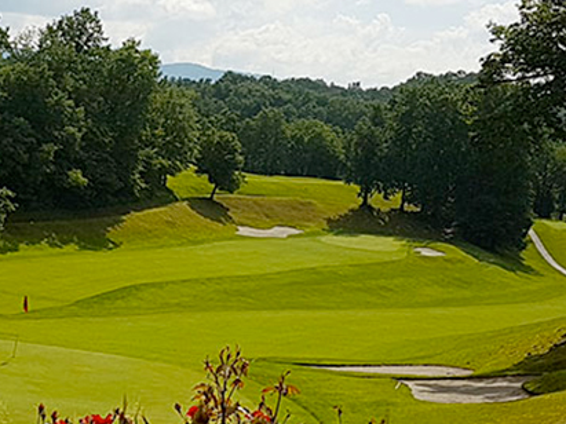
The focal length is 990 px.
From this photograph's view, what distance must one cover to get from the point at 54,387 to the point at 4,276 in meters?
33.7

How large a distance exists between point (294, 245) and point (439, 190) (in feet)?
86.5

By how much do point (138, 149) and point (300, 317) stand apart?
40649mm

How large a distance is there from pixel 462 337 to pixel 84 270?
26037 millimetres

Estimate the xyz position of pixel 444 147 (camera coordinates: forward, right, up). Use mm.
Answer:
(81168, 12260, 4973)

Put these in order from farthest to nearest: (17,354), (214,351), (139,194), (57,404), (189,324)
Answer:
(139,194)
(189,324)
(214,351)
(17,354)
(57,404)

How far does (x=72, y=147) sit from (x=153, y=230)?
7815mm

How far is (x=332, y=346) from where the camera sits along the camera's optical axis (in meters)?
26.0

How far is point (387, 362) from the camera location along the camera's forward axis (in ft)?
74.9

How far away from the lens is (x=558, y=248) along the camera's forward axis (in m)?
84.3

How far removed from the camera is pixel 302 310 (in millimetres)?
37630

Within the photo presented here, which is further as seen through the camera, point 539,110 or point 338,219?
point 338,219

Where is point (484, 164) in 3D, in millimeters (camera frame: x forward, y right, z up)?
(78399, 14724, 3524)

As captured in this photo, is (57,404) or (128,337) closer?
(57,404)

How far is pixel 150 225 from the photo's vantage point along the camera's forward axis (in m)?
67.0

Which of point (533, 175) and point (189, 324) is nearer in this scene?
point (189, 324)

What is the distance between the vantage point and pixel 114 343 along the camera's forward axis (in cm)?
2202

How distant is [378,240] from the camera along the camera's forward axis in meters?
67.5

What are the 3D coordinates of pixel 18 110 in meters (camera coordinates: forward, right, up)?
(64.95, -17.73, 6.86)

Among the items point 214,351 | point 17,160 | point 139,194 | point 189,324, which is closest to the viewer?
point 214,351

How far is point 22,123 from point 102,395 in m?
51.5

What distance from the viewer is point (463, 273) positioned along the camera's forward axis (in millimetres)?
55741

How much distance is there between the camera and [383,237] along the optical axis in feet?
239
